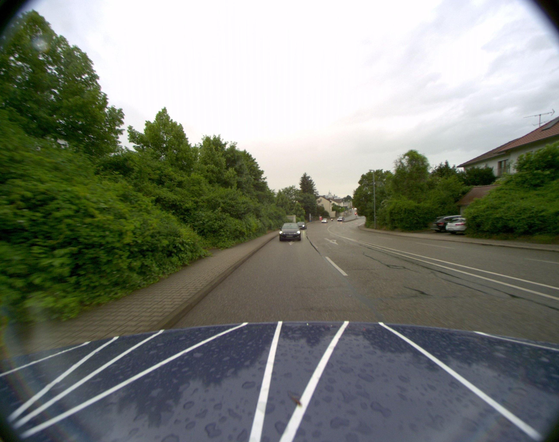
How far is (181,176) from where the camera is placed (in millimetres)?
14282

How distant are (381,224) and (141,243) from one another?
3339cm

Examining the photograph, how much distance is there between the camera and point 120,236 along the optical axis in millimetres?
3963

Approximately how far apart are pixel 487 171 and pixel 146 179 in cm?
3560

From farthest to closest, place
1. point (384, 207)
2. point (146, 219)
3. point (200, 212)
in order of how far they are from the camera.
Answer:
point (384, 207) → point (200, 212) → point (146, 219)

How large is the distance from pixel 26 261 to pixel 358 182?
177 ft

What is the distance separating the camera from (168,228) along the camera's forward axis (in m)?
5.88

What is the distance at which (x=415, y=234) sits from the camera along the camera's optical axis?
2154 cm

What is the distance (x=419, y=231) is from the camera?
23.3 m

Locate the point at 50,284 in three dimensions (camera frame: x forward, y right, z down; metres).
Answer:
(2.88, -3.38, 0.90)

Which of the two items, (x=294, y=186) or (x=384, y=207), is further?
(x=294, y=186)

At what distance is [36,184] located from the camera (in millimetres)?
3542

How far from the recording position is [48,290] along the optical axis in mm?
3075

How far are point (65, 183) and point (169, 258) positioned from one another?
333cm

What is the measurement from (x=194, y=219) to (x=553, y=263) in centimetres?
1627

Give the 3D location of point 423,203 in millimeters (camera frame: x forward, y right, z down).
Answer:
(23430, 17102, -2386)

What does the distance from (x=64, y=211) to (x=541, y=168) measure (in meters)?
23.0

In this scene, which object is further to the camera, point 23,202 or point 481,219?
point 481,219

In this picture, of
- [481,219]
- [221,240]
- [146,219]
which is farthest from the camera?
[481,219]

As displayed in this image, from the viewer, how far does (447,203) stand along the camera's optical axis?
72.7 ft

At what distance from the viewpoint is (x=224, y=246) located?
1120 centimetres

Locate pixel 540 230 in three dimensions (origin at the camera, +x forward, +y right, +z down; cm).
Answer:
(1059, 1400, 42)

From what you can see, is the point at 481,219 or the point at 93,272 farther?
the point at 481,219
